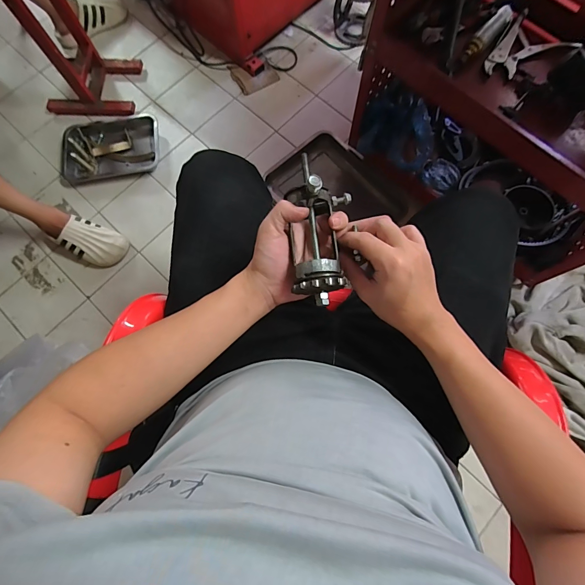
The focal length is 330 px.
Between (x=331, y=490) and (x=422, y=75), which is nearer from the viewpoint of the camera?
(x=331, y=490)

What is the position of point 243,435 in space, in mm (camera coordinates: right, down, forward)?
(-41, 119, 277)

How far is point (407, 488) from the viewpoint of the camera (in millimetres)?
268

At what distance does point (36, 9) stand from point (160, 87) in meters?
0.39

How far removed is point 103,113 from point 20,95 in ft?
1.01

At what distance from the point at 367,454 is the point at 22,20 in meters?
1.21

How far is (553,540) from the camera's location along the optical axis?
271mm

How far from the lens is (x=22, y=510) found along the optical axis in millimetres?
192

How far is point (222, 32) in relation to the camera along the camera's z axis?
1057mm

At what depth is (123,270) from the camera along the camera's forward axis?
3.261ft

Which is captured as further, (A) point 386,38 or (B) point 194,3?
(B) point 194,3

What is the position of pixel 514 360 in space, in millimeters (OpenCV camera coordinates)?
(281, 86, 420)

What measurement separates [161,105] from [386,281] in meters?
1.14

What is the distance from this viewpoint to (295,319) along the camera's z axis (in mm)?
424

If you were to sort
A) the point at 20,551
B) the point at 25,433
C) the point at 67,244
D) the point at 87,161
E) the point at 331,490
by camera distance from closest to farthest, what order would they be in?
the point at 20,551 < the point at 331,490 < the point at 25,433 < the point at 67,244 < the point at 87,161

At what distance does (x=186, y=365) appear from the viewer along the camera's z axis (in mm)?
330

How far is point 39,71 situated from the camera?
1.12 metres

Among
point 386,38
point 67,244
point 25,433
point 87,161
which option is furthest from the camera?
point 87,161

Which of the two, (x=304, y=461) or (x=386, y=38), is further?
(x=386, y=38)

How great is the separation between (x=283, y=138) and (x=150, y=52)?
58.1cm

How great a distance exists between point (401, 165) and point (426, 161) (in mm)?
71

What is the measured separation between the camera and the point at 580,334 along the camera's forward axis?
2.563 feet

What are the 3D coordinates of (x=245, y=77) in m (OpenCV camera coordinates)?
(-0.158, -0.720, 1.108)
